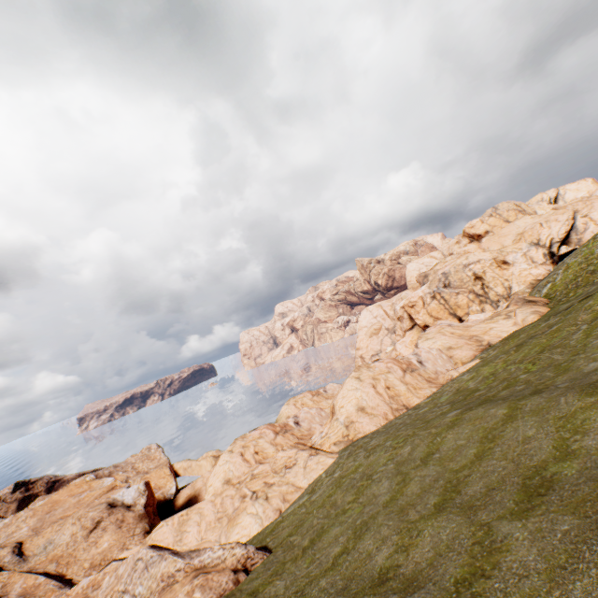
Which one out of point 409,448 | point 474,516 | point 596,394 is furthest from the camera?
point 409,448

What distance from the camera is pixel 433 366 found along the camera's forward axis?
118 feet

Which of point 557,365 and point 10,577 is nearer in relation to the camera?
point 557,365

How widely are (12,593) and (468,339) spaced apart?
53.7m

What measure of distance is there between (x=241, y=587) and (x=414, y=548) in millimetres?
9275

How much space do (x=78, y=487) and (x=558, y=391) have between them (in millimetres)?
60841

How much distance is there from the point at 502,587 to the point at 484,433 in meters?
8.82

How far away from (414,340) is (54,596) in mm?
68630

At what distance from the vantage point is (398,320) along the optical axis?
7856 cm

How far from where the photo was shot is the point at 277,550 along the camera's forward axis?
15422mm

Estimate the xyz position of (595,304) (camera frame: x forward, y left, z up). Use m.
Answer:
(22.95, -22.77, -0.39)

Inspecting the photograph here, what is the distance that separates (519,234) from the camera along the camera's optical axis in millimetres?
63625

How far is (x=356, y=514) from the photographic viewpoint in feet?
45.4

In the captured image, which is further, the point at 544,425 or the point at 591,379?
the point at 591,379

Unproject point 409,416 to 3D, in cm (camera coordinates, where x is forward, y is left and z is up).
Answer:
(2525, -935, -990)

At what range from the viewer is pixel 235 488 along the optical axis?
79.6 ft

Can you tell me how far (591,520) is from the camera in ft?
19.7

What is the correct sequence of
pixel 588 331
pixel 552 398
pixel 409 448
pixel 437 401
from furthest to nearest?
pixel 437 401 > pixel 588 331 > pixel 409 448 > pixel 552 398

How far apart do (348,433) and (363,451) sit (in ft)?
24.2

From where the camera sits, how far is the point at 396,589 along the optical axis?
302 inches

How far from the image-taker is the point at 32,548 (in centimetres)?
3169

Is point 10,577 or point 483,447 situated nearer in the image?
point 483,447

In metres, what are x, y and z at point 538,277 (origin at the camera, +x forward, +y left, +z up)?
(57.03, -45.71, 4.01)
